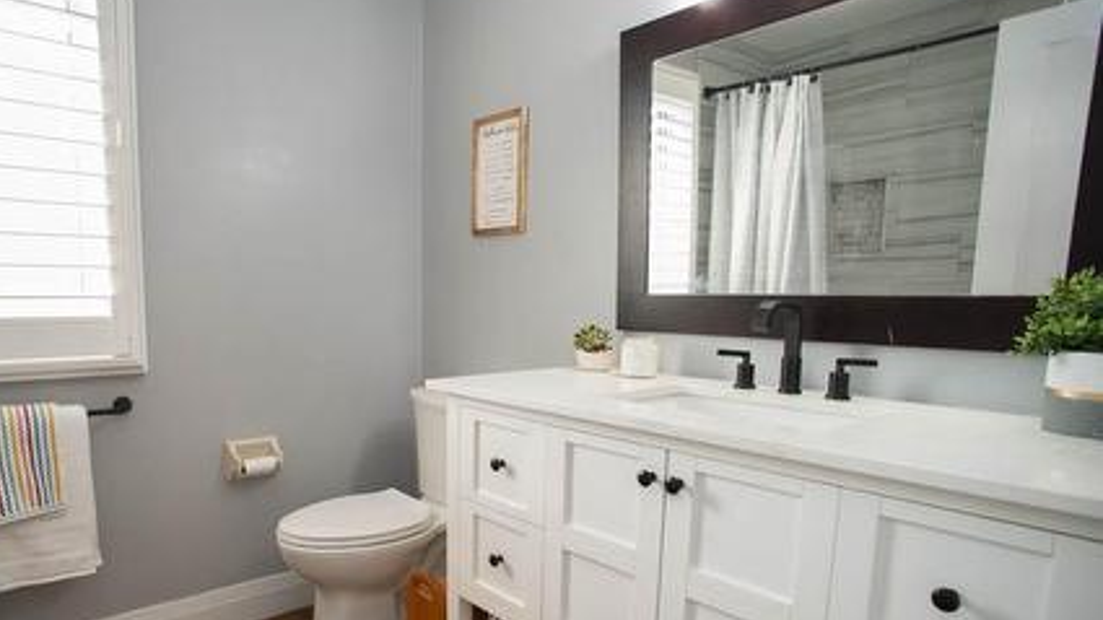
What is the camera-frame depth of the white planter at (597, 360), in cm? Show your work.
Edges: (575, 360), (615, 359)
Actual span across the view ≈ 11.0 cm
Apparent span = √((615 - 575)² + (360 - 359)²) = 40 px
Focal length ≈ 660 px
Depth = focal length × actual span / apparent span = 660 × 11.0 / 40 = 181.5 cm
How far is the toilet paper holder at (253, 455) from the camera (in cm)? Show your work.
Edges: (222, 457), (283, 457)
Actual span across the view ≈ 20.4 cm
Apparent span = 283 - 222 = 61 px
Depth = focal length × actual span / apparent span = 660 × 20.4 / 61 = 220.7 cm
